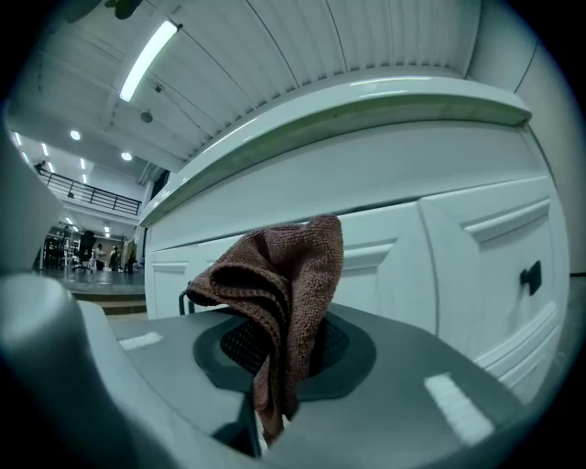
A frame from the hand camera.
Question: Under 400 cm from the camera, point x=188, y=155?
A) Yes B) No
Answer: A

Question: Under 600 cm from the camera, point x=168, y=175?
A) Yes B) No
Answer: A

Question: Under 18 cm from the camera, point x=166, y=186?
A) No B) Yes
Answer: A

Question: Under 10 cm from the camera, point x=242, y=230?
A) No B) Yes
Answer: A

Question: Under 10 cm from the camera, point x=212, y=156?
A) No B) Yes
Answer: A

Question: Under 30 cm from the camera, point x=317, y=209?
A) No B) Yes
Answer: B

